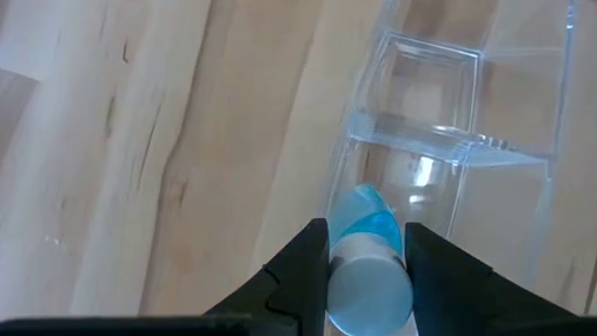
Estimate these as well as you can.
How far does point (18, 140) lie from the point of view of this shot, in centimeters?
Approximately 22.2 cm.
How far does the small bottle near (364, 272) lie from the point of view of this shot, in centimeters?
Approximately 9.3 cm.
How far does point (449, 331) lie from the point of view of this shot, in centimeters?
Approximately 7.0 cm.
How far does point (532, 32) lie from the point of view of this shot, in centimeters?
Approximately 19.1 cm.
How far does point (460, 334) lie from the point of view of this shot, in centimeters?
Approximately 6.5 cm.
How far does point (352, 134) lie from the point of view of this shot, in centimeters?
Approximately 20.1 cm.
